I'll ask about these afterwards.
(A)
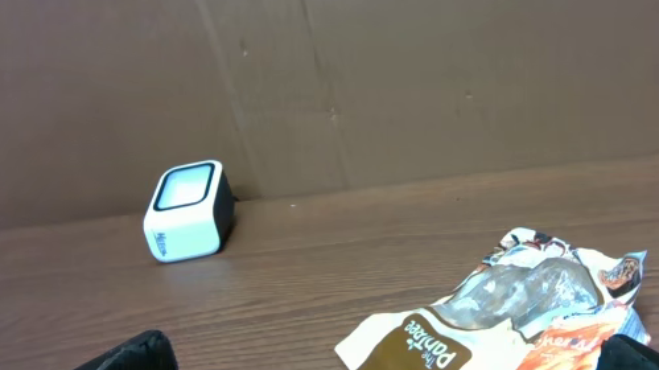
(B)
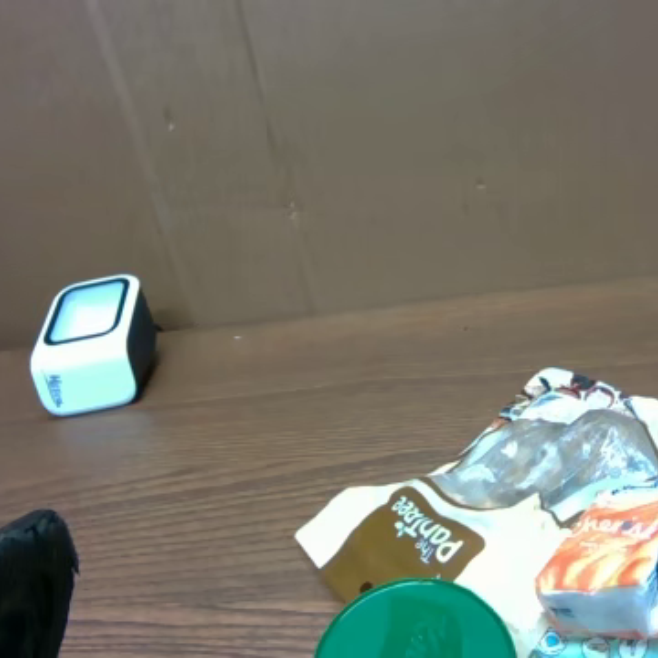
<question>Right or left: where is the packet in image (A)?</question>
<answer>right</answer>
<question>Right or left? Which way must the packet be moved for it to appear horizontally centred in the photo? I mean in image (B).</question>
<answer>left</answer>
